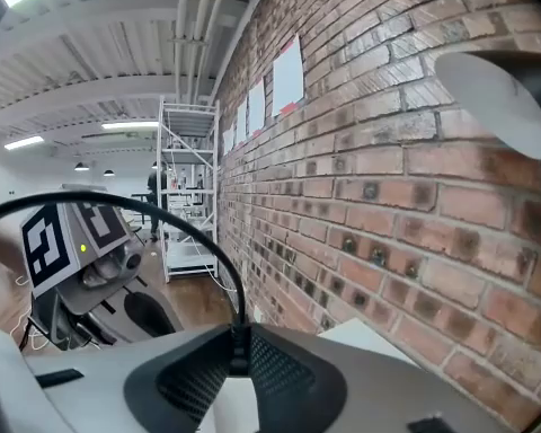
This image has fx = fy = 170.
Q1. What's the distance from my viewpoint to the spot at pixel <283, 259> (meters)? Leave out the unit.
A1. 0.650

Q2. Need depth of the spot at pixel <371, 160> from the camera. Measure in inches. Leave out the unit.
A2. 13.6

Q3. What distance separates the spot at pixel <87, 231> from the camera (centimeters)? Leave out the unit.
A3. 7.8

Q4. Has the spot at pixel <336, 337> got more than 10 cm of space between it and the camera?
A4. yes

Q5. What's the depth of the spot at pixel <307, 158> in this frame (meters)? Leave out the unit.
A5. 0.535

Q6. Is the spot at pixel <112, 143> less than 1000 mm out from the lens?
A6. no

